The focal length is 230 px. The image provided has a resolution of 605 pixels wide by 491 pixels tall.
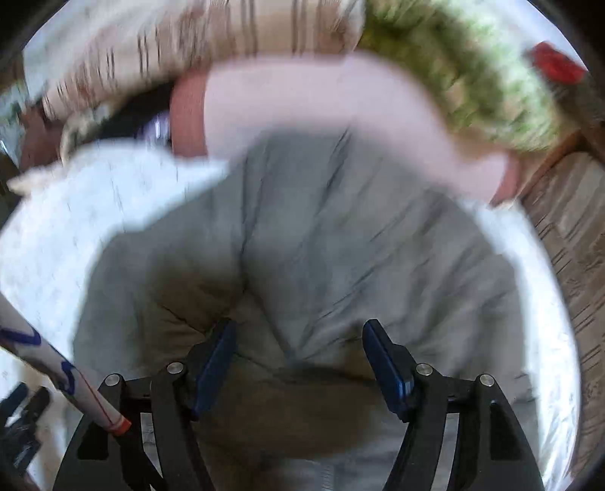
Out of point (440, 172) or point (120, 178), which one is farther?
point (440, 172)

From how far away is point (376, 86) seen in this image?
284 mm

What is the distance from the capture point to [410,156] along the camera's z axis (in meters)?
0.34

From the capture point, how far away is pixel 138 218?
23.7 cm

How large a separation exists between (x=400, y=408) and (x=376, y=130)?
0.38m

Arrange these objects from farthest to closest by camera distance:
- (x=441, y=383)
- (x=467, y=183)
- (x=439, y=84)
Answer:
1. (x=467, y=183)
2. (x=439, y=84)
3. (x=441, y=383)

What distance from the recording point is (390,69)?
10.74 inches

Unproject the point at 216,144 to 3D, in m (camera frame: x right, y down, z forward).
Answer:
(-0.140, -0.194, 0.340)

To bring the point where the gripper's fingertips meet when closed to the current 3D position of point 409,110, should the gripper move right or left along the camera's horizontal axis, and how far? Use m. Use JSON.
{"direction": "right", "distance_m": 0.183}

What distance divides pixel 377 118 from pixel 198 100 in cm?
29.7

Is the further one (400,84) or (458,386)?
(400,84)

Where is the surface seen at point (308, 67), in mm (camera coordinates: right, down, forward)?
(14, -304, 275)

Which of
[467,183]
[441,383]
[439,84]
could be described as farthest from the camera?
[467,183]

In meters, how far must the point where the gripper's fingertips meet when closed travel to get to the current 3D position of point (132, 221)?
0.25

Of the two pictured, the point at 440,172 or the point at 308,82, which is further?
the point at 440,172

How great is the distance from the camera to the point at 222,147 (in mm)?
344

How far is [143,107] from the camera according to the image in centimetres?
32.4

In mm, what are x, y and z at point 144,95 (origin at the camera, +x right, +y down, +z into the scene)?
(-320, -340, 309)

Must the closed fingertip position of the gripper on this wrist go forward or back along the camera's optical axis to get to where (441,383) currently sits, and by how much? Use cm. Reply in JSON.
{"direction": "back", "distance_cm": 6.6}

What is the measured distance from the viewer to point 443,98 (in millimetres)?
277

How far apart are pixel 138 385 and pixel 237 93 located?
388 millimetres

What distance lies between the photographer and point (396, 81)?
27.8 centimetres

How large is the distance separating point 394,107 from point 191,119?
1.130 feet

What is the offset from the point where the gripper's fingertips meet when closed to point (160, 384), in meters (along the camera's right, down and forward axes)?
(-0.050, 0.008, -0.067)

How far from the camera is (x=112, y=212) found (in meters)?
0.24

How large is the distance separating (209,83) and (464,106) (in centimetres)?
42.8

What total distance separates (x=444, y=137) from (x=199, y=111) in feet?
1.40
